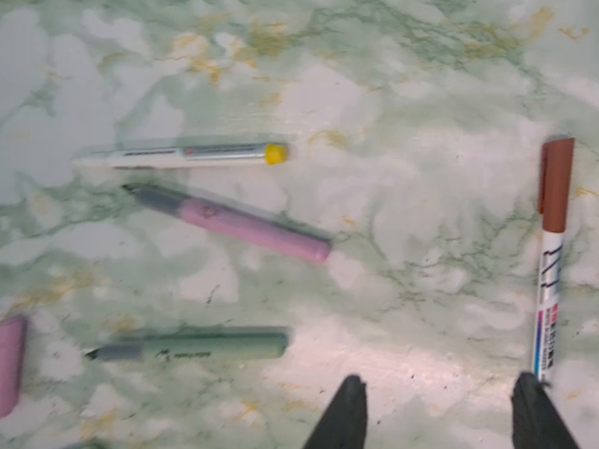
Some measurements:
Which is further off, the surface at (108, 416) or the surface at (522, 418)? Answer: The surface at (108, 416)
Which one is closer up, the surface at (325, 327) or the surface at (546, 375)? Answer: The surface at (546, 375)
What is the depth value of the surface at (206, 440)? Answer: Approx. 290 millimeters
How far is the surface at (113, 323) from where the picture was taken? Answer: Approx. 300 millimeters
